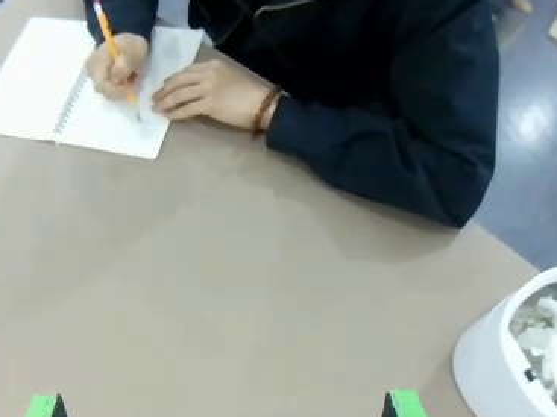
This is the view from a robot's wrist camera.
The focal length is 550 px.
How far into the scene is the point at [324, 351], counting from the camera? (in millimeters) Maybe 550mm.
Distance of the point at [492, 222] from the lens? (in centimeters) Approximately 162.1cm.
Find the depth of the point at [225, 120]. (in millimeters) 638mm from the camera.
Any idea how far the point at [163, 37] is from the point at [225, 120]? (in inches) The distance is about 7.6in.
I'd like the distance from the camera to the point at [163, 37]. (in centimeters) I'd say 73.3cm.
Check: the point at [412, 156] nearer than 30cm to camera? nope
